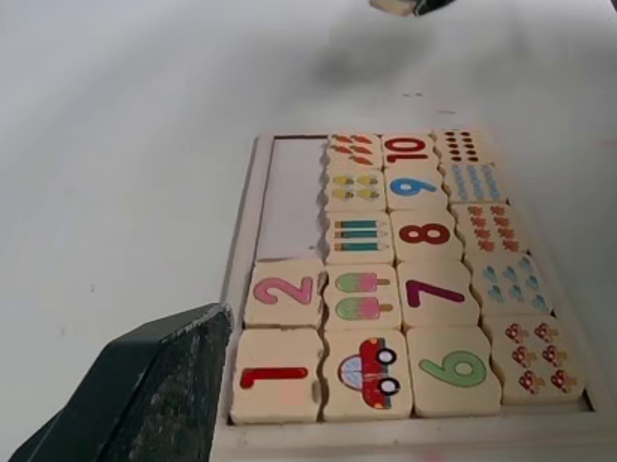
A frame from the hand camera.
To reach the tile, does the puzzle board located at (x=404, y=321) need to go left or right, judging by the image?
=> left
Compared with 0.06 meters, is the tile wider? (yes/no)
=> no
